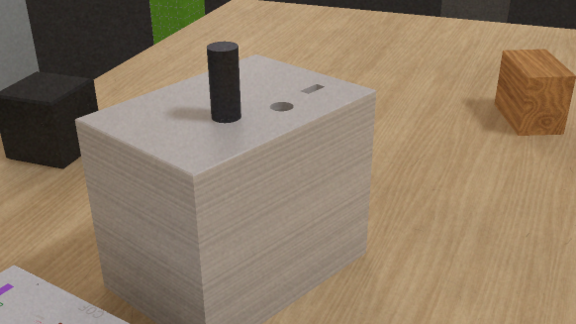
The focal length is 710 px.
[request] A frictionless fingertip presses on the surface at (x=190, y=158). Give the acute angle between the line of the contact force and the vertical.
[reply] About 0 deg.
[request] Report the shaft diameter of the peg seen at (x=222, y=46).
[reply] About 11 mm.
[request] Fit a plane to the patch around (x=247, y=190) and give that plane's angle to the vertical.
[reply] About 0 deg.
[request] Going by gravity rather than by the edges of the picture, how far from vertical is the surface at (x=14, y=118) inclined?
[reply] About 0 deg.
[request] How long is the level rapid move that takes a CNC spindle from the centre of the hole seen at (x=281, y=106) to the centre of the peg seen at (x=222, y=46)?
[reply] About 22 mm.
